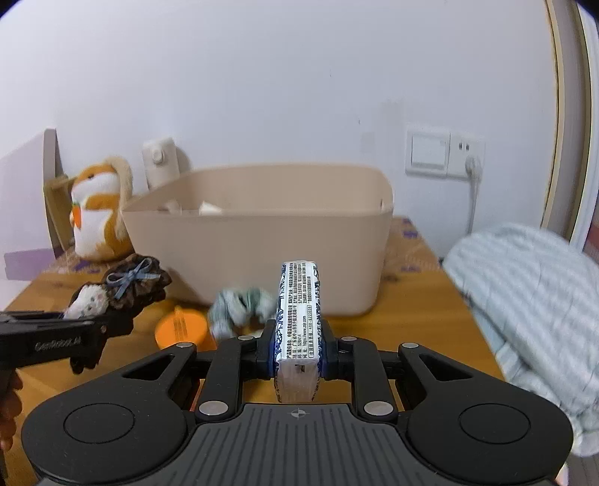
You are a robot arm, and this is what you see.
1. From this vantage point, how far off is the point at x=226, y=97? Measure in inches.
16.7 in
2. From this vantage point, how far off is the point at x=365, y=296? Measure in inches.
10.2 in
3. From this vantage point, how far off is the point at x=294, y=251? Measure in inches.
9.1 in
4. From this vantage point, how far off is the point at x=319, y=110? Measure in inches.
17.0 in
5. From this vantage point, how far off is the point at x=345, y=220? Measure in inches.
8.3 in
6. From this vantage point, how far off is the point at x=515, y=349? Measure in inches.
9.9 in
